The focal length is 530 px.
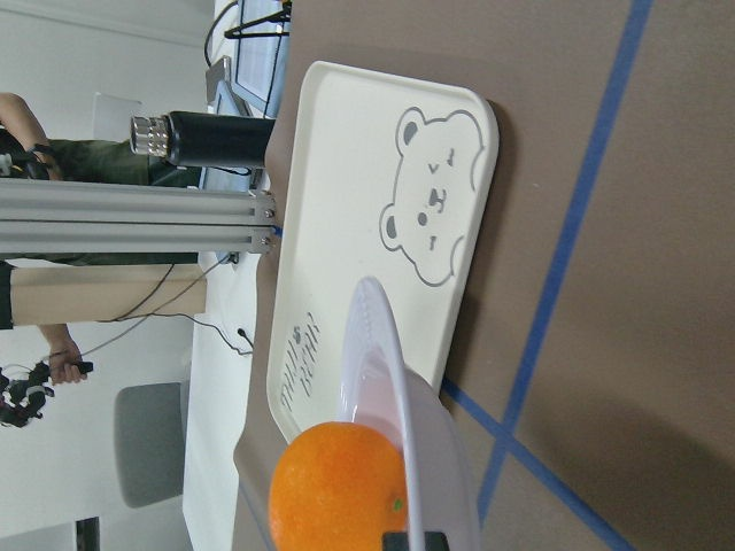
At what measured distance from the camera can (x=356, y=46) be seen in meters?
0.44

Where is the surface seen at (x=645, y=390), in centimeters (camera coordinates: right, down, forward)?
(12.5, 5.3, 23.7)

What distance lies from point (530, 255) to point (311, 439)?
0.520 ft

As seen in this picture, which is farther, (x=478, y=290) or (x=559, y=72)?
(x=478, y=290)

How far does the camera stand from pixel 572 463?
0.27 m

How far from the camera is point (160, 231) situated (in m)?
0.56

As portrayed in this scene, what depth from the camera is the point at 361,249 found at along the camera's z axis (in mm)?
440

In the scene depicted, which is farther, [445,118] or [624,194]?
[445,118]

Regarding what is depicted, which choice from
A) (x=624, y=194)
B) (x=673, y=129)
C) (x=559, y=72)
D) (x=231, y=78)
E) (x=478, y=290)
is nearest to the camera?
(x=673, y=129)

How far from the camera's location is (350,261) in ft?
1.49

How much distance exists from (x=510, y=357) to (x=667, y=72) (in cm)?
16.2

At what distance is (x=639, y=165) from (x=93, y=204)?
1.596 feet

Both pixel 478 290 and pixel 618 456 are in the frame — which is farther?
pixel 478 290

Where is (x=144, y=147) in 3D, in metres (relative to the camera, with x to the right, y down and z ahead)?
(-0.267, -0.151, 0.632)

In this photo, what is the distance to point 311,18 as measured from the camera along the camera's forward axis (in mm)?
513

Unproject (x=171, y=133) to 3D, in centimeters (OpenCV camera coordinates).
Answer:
(-23.2, -16.6, 62.8)

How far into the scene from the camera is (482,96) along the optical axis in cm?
31.8

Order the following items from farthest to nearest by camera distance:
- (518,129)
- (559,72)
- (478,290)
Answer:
(478,290)
(518,129)
(559,72)

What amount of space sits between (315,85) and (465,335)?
29.2 centimetres

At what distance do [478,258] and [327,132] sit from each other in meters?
0.23

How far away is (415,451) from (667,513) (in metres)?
0.15

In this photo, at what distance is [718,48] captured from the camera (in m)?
0.21

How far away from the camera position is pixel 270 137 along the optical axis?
0.61m
